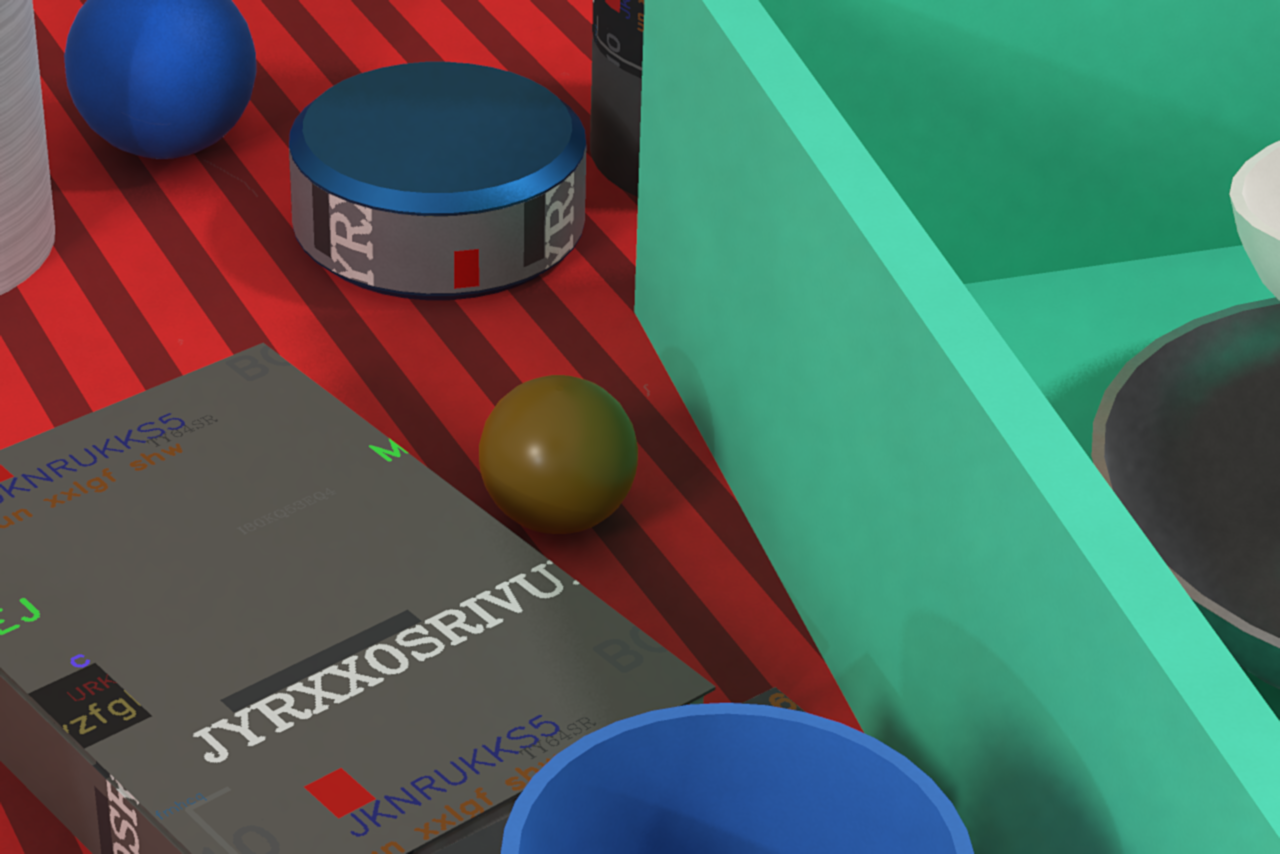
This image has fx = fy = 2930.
How far are the point at (1180, 853) and the point at (263, 637) from each other in m?
Answer:
0.229m
How far are the point at (178, 605) and the can @ (437, 180) from each other in m?
Answer:
0.190m
How far are the ball @ (558, 454) and the point at (422, 192) from each other in m?
Answer:
0.124m
How far are the point at (257, 687) and the point at (1250, 273) from each other in m?
Answer:
0.345m
Guess how far the point at (422, 192) is from the lens. Measure in m.
Answer:
0.808m
How far does the camera sit from the ball @ (558, 454) in m?
Answer:
0.714m
Tell me how far into the scene the point at (1250, 273) sits, measured from the camera. Measure in m.
Answer:
0.847m
